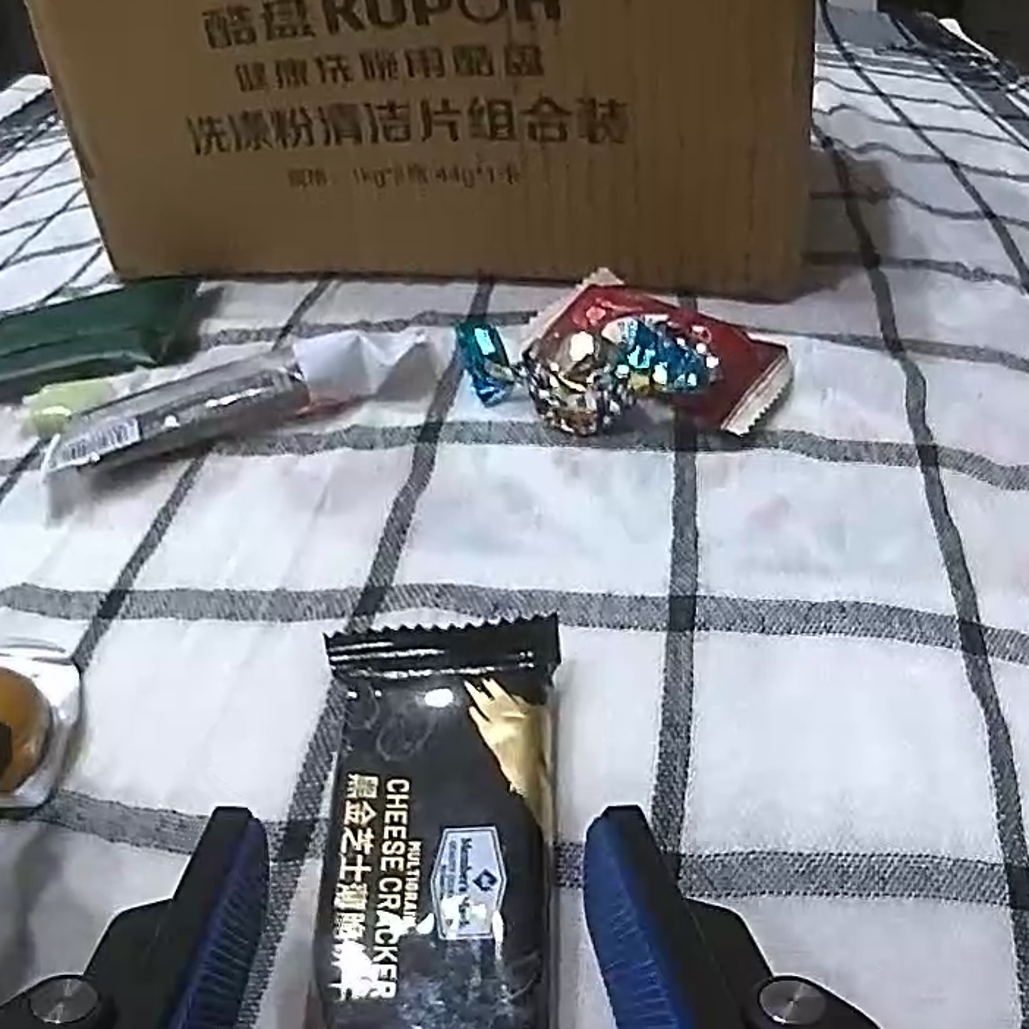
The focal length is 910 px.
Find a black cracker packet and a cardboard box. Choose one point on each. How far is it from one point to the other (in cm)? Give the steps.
Black cracker packet: at (431, 916), depth ≈ 12.7 cm
Cardboard box: at (472, 22), depth ≈ 20.1 cm
Offset in the image plane ≈ 19.4 cm
Depth offset = 20.1 − 12.7 = 7.4 cm
Straight-line distance = √(offset in the image plane² + depth offset²) = √(19.4² + 7.4²) = 20.8 cm
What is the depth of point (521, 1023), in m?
0.12
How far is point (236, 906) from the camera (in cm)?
10.3
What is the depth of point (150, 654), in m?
0.18
